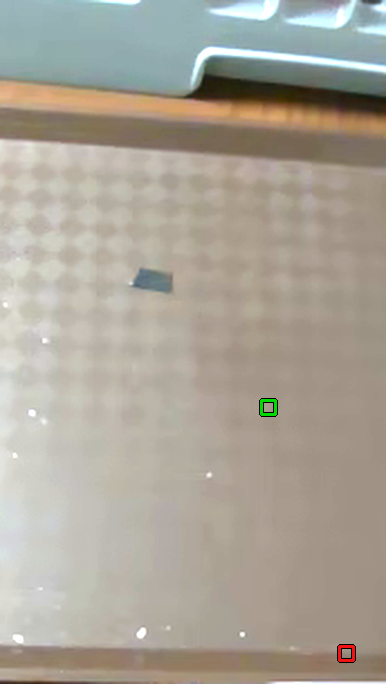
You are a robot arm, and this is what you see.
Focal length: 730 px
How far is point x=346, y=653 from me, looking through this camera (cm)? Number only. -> 31.2
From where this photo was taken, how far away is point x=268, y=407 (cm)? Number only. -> 36.2
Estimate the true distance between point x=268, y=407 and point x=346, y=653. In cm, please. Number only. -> 12.1
